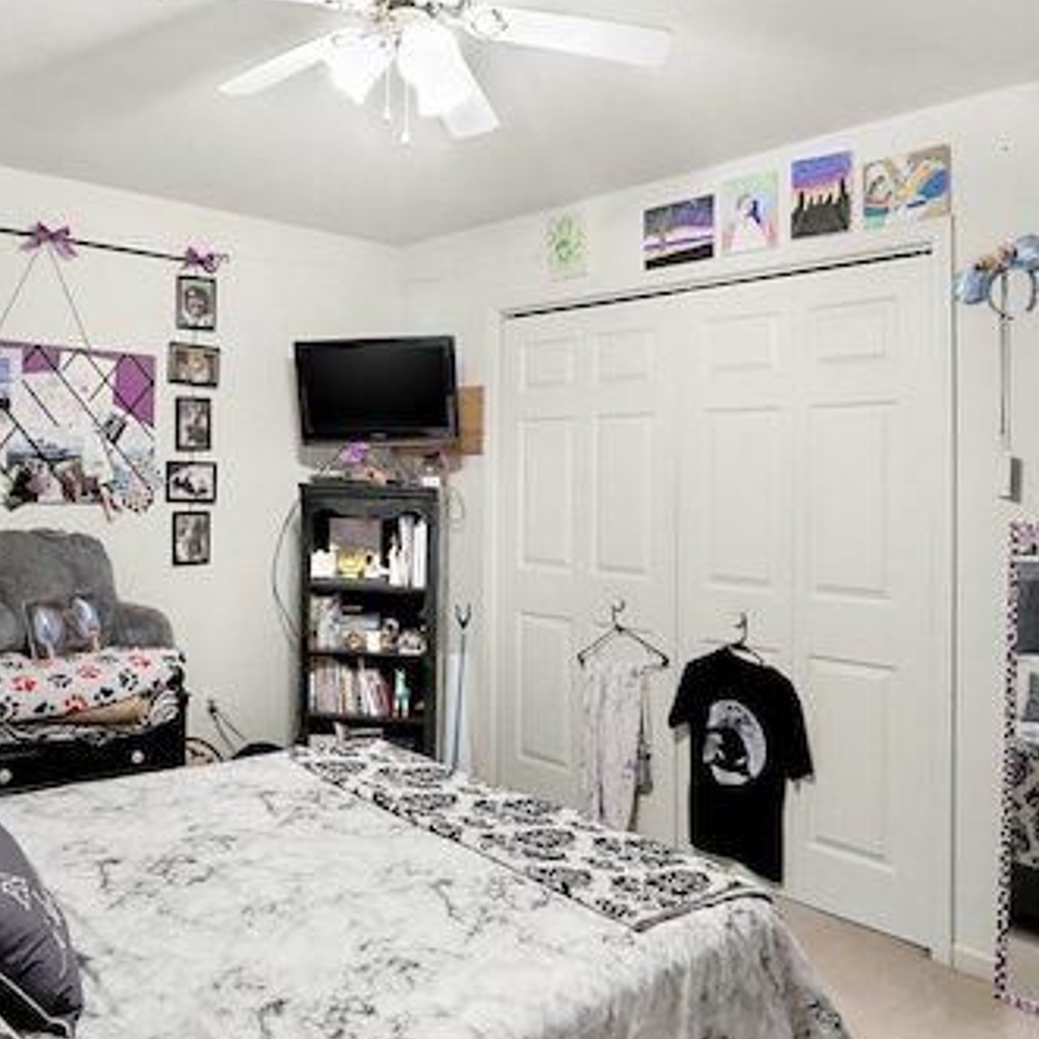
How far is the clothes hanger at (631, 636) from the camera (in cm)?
395.1
